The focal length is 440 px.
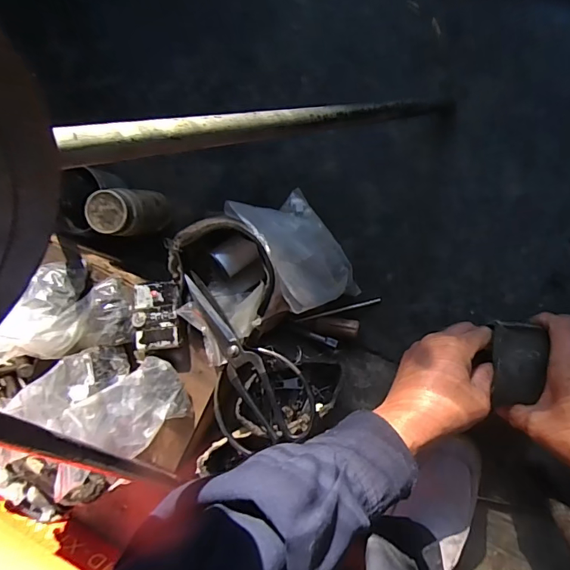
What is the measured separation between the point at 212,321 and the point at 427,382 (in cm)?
22.3

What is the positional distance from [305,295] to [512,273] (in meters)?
0.236

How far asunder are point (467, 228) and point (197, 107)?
13.80 inches

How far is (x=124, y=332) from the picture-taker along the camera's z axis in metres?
0.493

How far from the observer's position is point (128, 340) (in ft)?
1.634

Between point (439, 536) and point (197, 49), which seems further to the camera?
point (197, 49)

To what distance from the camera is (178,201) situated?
571 mm

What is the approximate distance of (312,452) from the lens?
1.055 ft

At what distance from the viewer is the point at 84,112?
58.3cm

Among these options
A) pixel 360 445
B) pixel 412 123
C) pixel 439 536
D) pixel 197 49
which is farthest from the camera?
pixel 197 49

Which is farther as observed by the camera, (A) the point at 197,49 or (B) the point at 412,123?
(A) the point at 197,49

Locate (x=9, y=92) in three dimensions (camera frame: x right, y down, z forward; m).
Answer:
(-0.075, -0.053, 0.133)

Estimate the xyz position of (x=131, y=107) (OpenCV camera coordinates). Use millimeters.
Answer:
(-187, -221, 579)

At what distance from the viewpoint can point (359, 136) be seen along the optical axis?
1.620 ft

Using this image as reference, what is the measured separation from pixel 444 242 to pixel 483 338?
0.439 ft

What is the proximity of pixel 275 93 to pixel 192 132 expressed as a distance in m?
0.321

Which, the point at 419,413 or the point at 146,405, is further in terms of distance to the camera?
the point at 146,405

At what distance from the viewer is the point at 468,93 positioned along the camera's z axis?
45.5 centimetres

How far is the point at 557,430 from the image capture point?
13.93 inches

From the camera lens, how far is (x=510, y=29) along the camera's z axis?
0.443 metres

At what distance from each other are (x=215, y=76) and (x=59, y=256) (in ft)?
0.905

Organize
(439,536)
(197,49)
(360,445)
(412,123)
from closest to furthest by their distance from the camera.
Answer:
(360,445)
(439,536)
(412,123)
(197,49)

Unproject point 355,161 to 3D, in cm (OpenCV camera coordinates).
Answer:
(8.3, -14.3, 50.1)
